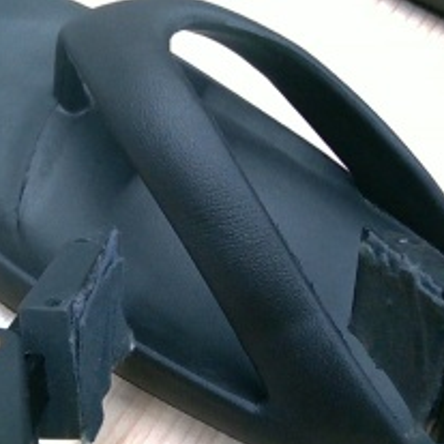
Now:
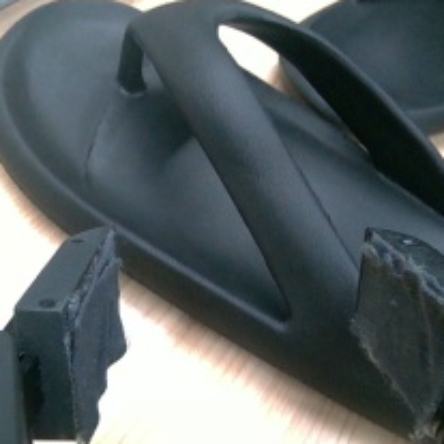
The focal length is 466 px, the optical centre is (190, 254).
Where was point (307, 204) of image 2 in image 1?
[284, 271]
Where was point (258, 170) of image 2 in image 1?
[223, 230]
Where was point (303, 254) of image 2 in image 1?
[279, 331]
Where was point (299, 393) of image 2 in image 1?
out of view
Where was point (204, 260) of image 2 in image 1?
[163, 329]
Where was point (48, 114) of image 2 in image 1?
out of view
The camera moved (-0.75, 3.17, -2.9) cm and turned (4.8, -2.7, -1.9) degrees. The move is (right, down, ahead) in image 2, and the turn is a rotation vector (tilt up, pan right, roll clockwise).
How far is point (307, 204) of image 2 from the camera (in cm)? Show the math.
Match in image 1: (284, 271)
Lens distortion: small
Without the rotation = (284, 271) rotated by (-4.8, 2.7, 1.9) degrees = (307, 314)
Disparity in y = 314 - 204 = 110 px
Pixels from centre = 314 - 254 = 60 px
Depth = (focal length × move down - pixels from centre × move ahead) / disparity = (466 × 3.17 - 60 × (-2.9)) / 110 = (1477.22 - (-174)) / 110 = 1651.22 / 110 = 15.0 cm
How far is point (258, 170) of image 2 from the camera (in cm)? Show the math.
Match in image 1: (223, 230)
Lens distortion: small
Without the rotation = (223, 230) rotated by (-4.8, 2.7, 1.9) degrees = (245, 271)
Disparity in y = 271 - 170 = 101 px
Pixels from centre = 271 - 254 = 17 px
Depth = (focal length × move down - pixels from centre × move ahead) / disparity = (466 × 3.17 - 17 × (-2.9)) / 101 = (1477.22 - (-49.3)) / 101 = 1526.52 / 101 = 15.1 cm
